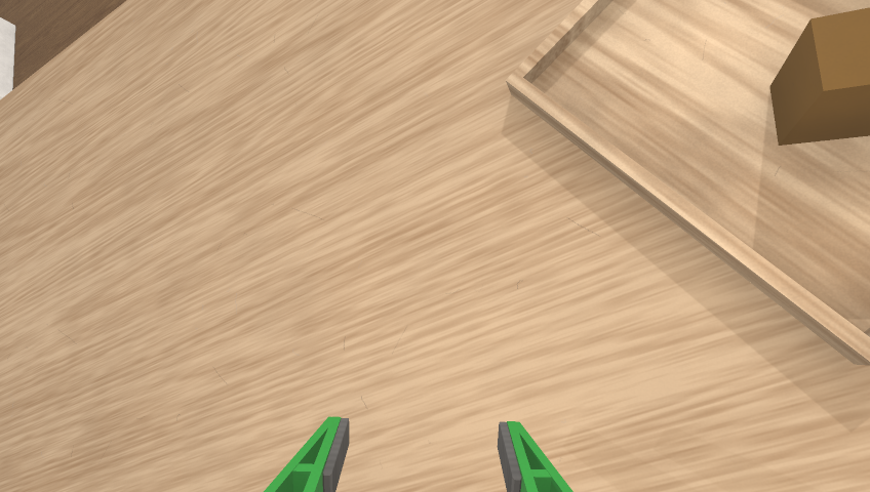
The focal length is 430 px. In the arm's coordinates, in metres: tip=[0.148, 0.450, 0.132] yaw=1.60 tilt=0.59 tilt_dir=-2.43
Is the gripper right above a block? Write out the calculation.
Block: at (825, 81)
Spot straight below the gripper: (481, 406)
Offset right in the image ≈ 0.118 m
Offset up in the image ≈ 0.107 m
Image right, in the arm's axes = (cos(yaw), sin(yaw)) = (cos(1.60), sin(1.60)) = (-0.029, 1.000)
Image up, in the arm's axes = (-sin(yaw), cos(yaw)) = (-1.000, -0.029)
Move = offset right * image right + offset up * image up = 0.118 * (-0.029, 1.000) + 0.107 * (-1.000, -0.029) = (-0.110, 0.115) m
Target = tip + move = (0.148, 0.450) + (-0.110, 0.115) = (0.038, 0.565) m
Distance to move = sqrt((-0.110)^2 + 0.115^2) = 0.159 m
Lined up (within 0.02 m)? 0.159 >= 0.02, so no
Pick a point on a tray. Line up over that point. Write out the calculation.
Tray: at (717, 142)
Spot straight below the gripper: (481, 406)
Offset right in the image ≈ 0.098 m
Offset up in the image ≈ 0.108 m
Image right, in the arm's axes = (cos(yaw), sin(yaw)) = (cos(1.60), sin(1.60)) = (-0.029, 1.000)
Image up, in the arm's axes = (-sin(yaw), cos(yaw)) = (-1.000, -0.029)
Move = offset right * image right + offset up * image up = 0.098 * (-0.029, 1.000) + 0.108 * (-1.000, -0.029) = (-0.111, 0.095) m
Target = tip + move = (0.148, 0.450) + (-0.111, 0.095) = (0.037, 0.545) m
Distance to move = sqrt((-0.111)^2 + 0.095^2) = 0.146 m
Lined up before the move (within 0.02 m)? 0.146 >= 0.02, so no
